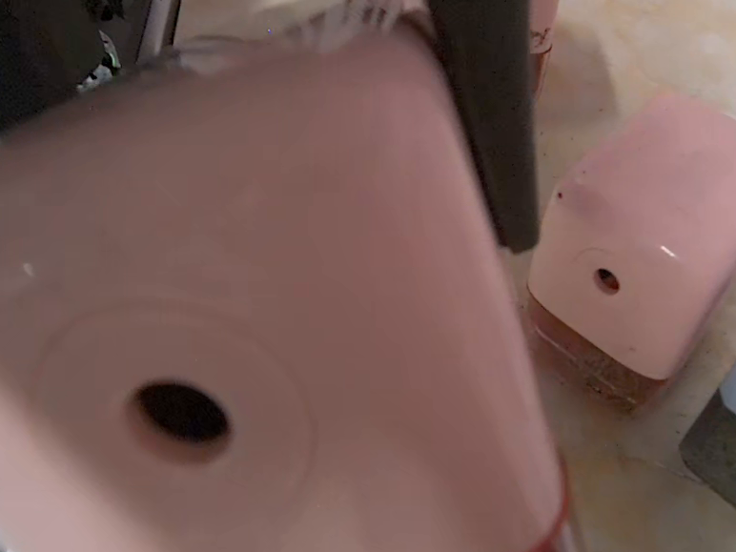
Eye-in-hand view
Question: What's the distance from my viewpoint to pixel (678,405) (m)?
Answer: Its depth is about 0.220 meters.

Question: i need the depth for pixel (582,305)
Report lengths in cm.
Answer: The depth is 19.2 centimeters.

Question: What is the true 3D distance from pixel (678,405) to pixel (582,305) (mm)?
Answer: About 64 millimeters.

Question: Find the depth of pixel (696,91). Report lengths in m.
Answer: I'd estimate 0.336 meters.

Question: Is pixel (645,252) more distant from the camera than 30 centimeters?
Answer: No.

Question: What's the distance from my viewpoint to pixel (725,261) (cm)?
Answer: The camera is 16.4 centimeters from pixel (725,261).

